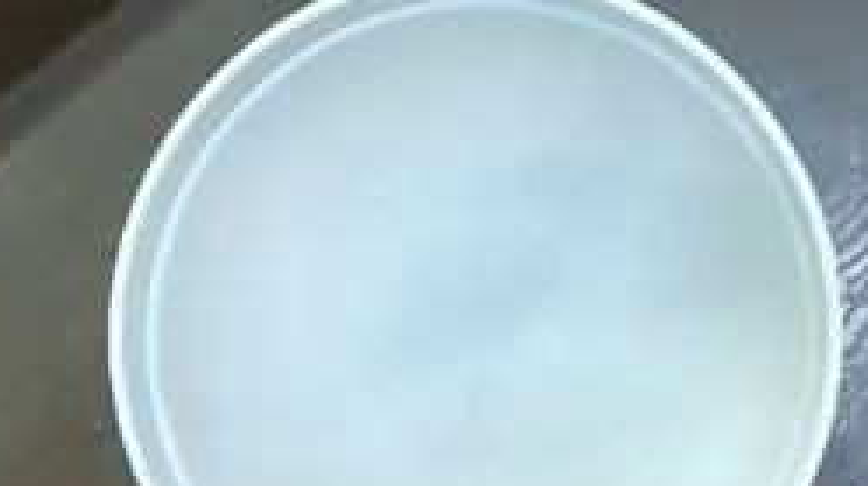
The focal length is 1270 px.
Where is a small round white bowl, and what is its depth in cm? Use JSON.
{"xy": [474, 330], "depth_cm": 23.4}
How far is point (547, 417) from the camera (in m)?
0.229
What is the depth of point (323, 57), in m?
0.208
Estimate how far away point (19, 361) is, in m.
0.251
